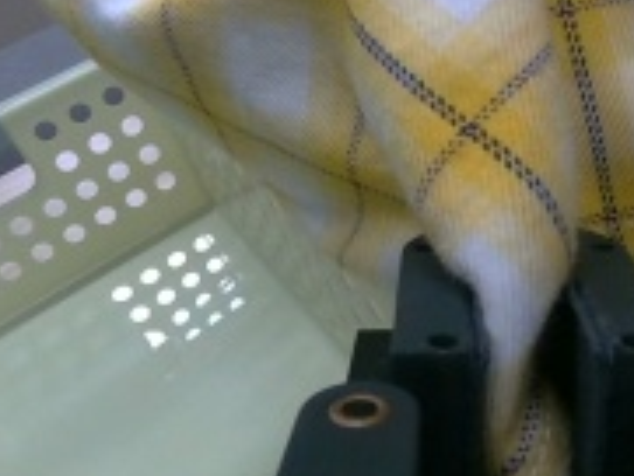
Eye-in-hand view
Prompt: At what distance from the camera does the point at (481, 250) appear? (Unit: cm) Return JSON.
Response: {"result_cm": 8.5}

Prompt: distance from camera to the point at (33, 50)? (Unit: cm) Return JSON.
Response: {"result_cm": 177.7}

Prompt: does the point at (127, 299) exceed 20 cm in distance from the camera
Return JSON.
Response: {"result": true}

Prompt: The point at (579, 288) and the point at (110, 173): which one is nearer to the camera? Return JSON.
Response: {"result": "point at (579, 288)"}

